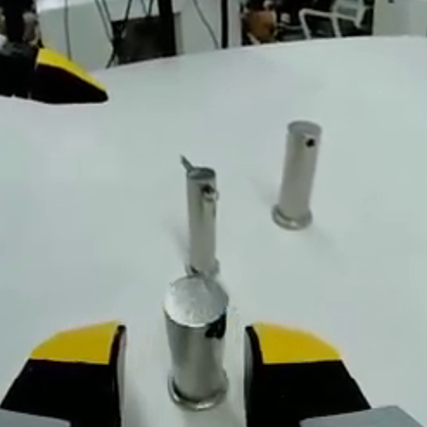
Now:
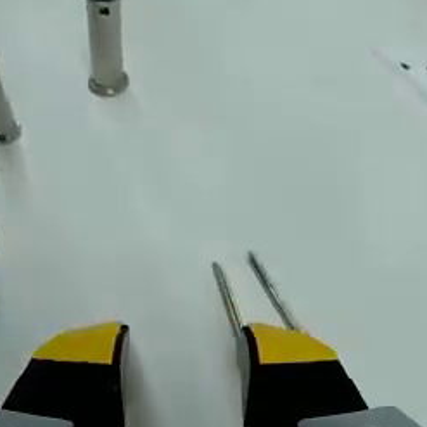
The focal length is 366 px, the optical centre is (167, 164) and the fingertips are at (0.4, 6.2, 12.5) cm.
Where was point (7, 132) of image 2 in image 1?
[207, 267]
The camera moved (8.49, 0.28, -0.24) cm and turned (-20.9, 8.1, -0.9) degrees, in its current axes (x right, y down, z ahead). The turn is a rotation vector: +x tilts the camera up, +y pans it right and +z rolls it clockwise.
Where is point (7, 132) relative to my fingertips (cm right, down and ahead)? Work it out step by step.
In image 1: (207, 267)
Lens distortion: too large to triangulate
Estimated depth ≈ 19.4 cm
Right of the camera ≈ -9.1 cm
Down from the camera ≈ -1.8 cm
From the fingertips = (right, down, depth) - fingertips = (-9.1, -1.8, 19.4) - (0.4, 6.2, 12.5) = (-9.5, -8.0, 6.9) cm
Between the fingers? no
